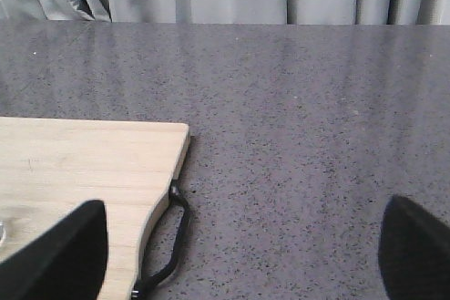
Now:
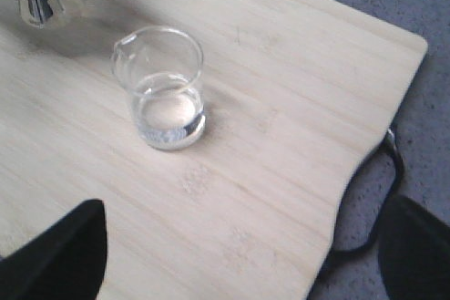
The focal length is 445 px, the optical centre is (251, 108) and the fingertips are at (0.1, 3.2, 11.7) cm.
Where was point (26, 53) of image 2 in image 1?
out of view
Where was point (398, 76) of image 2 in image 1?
[170, 149]
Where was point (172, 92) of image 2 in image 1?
out of view
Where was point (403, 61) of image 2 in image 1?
[172, 140]
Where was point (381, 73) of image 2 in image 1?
[156, 152]
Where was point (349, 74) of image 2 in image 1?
[131, 160]
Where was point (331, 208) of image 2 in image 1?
[132, 249]
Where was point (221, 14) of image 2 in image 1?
[12, 155]
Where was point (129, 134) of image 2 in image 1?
out of view
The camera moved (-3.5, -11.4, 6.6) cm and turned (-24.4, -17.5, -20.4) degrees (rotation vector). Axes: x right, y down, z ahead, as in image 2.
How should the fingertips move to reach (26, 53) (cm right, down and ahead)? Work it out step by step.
Match in image 1: out of view, so can't triangulate
Estimated depth: about 31.5 cm
Right of the camera: about -15.7 cm
Down from the camera: about -3.8 cm
Offset = (right, down, depth) - fingertips = (-15.7, -3.8, 31.5) - (0.1, 3.2, 11.7) = (-15.8, -7.0, 19.8) cm
Between the fingers? no
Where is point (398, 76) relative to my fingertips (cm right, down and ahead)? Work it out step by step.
Match in image 1: (170, 149)
Lens distortion: small
Corrected for the turn = (170, 149) rotated by (24.4, 17.5, 20.4) degrees = (331, -51)
Parallax in y = -51 - 76 = -127 px
Pixels from centre = -51 - 108 = -159 px
Depth = (focal length * move down - pixels from centre * move ahead) / parallax = (445 * (-11.4) - (-159) * 6.6) / (-127) = (-5073 - (-1049.4)) / (-127) = -4023.6 / (-127) = 31.7 cm
Right of the camera = (x - centre x) * depth / focal length = (398 - 251) * 31.7 / 445 = 10.5 cm
Down from the camera = (y - centre y) * depth / focal length = (76 - 108) * 31.7 / 445 = -2.3 cm
Offset = (right, down, depth) - fingertips = (10.5, -2.3, 31.7) - (0.1, 3.2, 11.7) = (10.4, -5.5, 20.0) cm
Between the fingers? no
